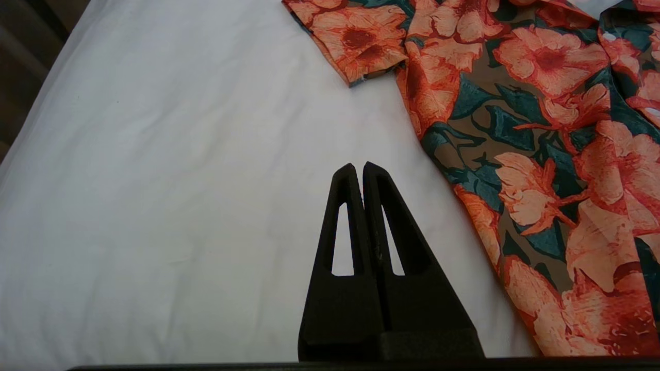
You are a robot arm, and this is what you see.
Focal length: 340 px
> The spot at pixel <25, 251> — depth? Answer in a sentence.
The range from the camera to the spot at pixel <25, 251> is 0.277 metres.
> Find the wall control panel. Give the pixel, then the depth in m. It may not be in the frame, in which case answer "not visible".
not visible
> Let me know the depth of the shirt at <541, 129>. Answer in a sentence. It may not be in the frame, in which case answer "not visible".
The shirt at <541, 129> has a depth from the camera of 0.294 metres.
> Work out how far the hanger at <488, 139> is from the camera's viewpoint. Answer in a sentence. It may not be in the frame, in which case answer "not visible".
not visible
